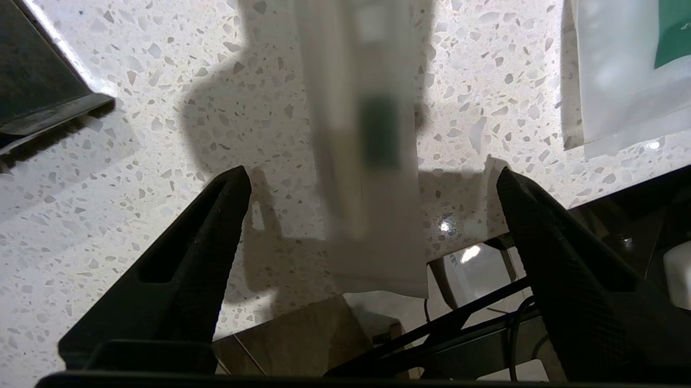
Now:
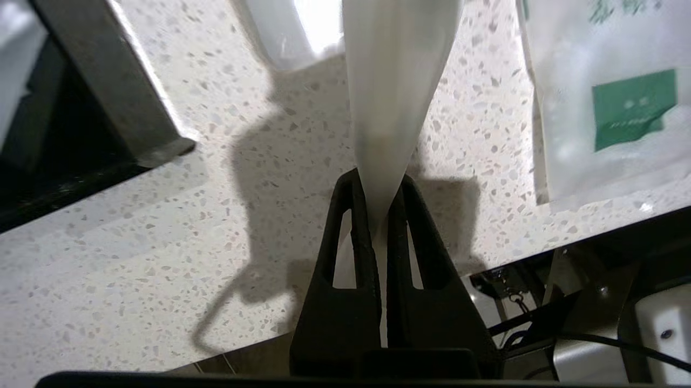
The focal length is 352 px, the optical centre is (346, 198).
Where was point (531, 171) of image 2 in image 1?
[558, 106]
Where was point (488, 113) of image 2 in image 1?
[500, 29]
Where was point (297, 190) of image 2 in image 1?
[255, 152]
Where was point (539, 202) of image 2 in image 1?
[567, 147]
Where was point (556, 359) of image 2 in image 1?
hidden
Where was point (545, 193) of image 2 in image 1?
[577, 134]
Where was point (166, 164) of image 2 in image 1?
[81, 130]
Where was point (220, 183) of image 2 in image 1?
[156, 150]
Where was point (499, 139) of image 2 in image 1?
[515, 65]
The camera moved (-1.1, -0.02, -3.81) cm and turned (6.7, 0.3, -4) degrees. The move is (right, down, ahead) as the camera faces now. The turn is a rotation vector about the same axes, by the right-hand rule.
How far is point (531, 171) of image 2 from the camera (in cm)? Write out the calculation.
In image 1: (558, 106)
Lens distortion: small
With the camera's turn undone = (558, 106) rotated by (-6.7, -0.3, 4) degrees = (555, 163)
Parallax in x = 555 - 531 = 24 px
Pixels from centre = 555 - 346 = 209 px
Depth = (focal length * move right - pixels from centre * move ahead) / parallax = (352 * (-1.1) - 209 * (-3.81)) / 24 = (-387.2 - (-796.29)) / 24 = 409.09 / 24 = 17.0 cm
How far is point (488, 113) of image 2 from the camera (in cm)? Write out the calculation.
In image 1: (500, 29)
Lens distortion: small
With the camera's turn undone = (500, 29) rotated by (-6.7, -0.3, 4) degrees = (500, 88)
Parallax in y = 88 - 113 = -25 px
Pixels from centre = 88 - 198 = -110 px
Depth = (focal length * move down - pixels from centre * move ahead) / parallax = (352 * (-0.02) - (-110) * (-3.81)) / (-25) = (-7.04 - 419.1) / (-25) = -426.14 / (-25) = 17.0 cm
